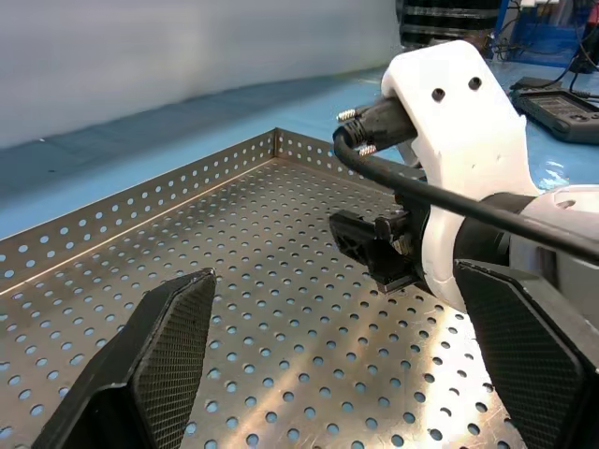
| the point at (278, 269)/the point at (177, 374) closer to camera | point at (177, 374) |
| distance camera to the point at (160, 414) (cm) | 7 |
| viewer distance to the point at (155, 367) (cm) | 7 |
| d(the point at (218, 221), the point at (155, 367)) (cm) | 28 |
